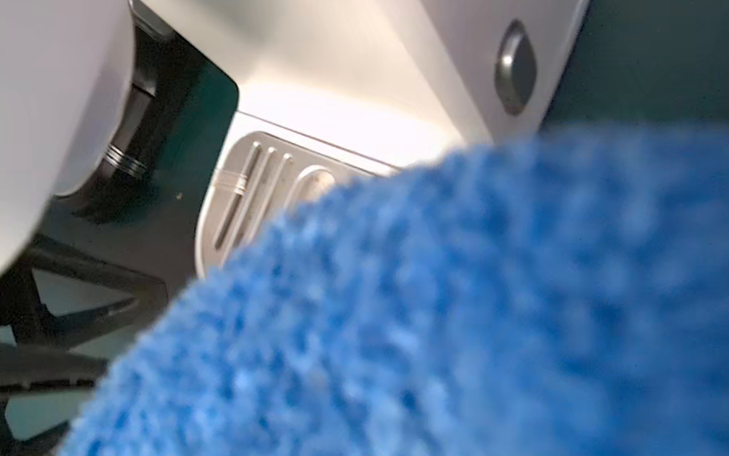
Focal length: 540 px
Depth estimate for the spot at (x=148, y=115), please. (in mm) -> Estimated at 281 mm.
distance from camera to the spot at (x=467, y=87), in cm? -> Maybe 17.2 cm.
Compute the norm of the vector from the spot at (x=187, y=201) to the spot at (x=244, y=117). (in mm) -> Estimated: 62 mm.
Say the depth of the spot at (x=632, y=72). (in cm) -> 21.1 cm or so.
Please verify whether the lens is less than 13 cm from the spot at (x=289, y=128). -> no
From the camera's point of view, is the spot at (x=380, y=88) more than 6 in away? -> yes
